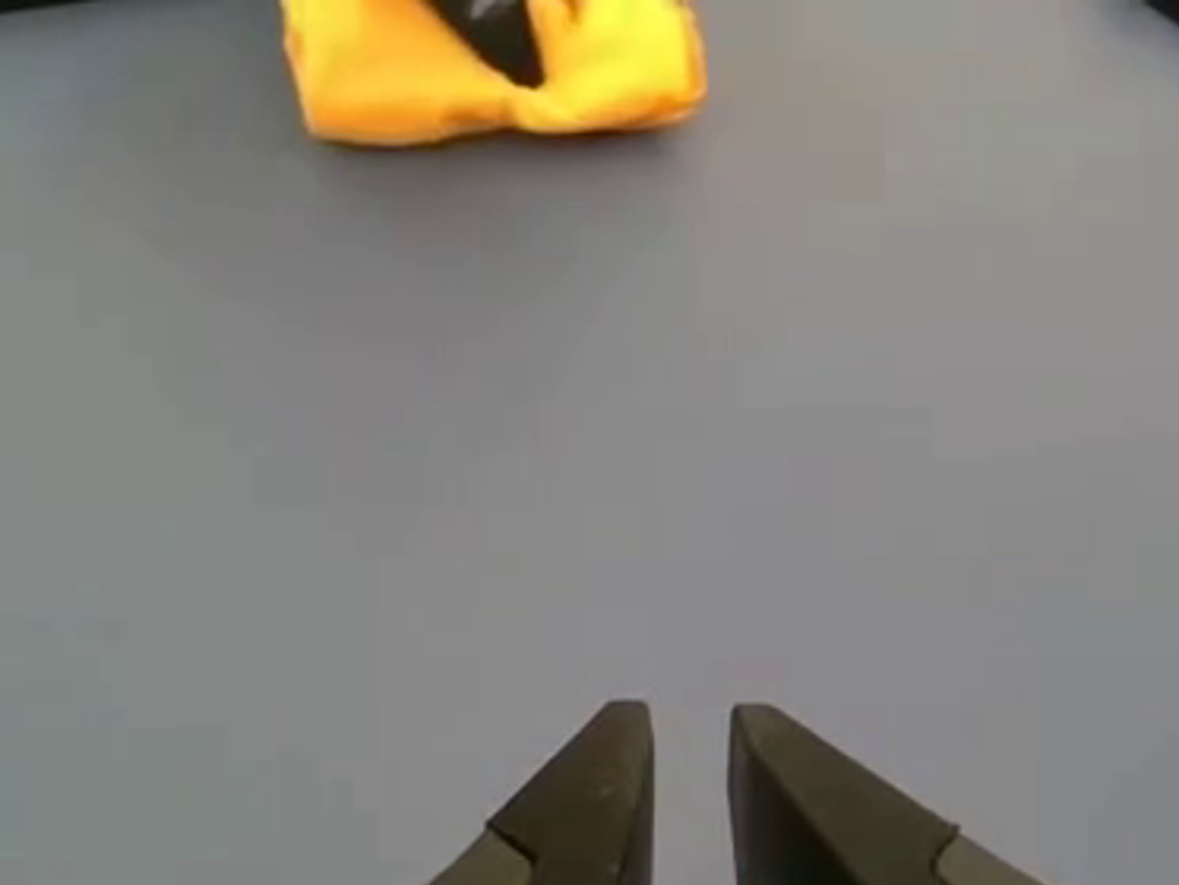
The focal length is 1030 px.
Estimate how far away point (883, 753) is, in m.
0.274
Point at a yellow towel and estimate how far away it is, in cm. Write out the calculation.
Pixel: (396, 83)
Edge pixels: (292, 72), (703, 72)
Span in the image = 703 - 292 = 411 px
True span ~ 16.2 cm
Distance from the camera = focal length * true span / span in the image = 1030 * 16.2 / 411 = 40.6 cm
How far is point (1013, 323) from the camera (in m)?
0.381
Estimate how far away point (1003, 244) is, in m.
0.408
